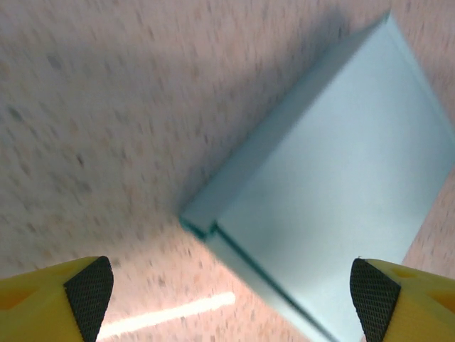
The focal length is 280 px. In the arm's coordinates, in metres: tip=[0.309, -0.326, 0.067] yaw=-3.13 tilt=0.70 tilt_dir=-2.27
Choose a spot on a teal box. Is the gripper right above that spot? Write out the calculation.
Teal box: at (335, 181)
Going straight down, the gripper lands at: (211, 260)
Gap right in the picture ≈ 0.060 m
Gap up in the picture ≈ 0.030 m
Picture right, in the arm's axes = (cos(yaw), sin(yaw)) = (cos(-3.13), sin(-3.13)) = (-1.000, -0.012)
Picture up, in the arm's axes = (-sin(yaw), cos(yaw)) = (0.012, -1.000)
Move = gap right * picture right + gap up * picture up = 0.060 * (-1.000, -0.012) + 0.030 * (0.012, -1.000) = (-0.060, -0.031) m
Target = tip + move = (0.309, -0.326) + (-0.060, -0.031) = (0.249, -0.357) m
Length of the move = sqrt((-0.060)^2 + (-0.031)^2) = 0.068 m
Lined up (within 0.02 m)? 0.068 >= 0.02, so no
